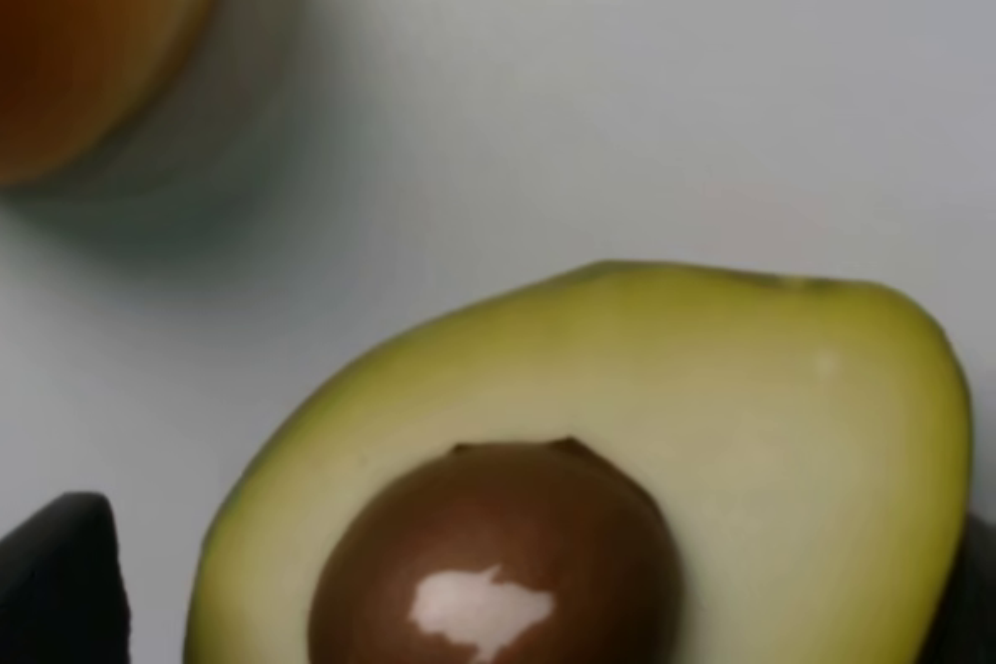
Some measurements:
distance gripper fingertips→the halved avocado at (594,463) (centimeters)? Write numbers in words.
Two centimetres

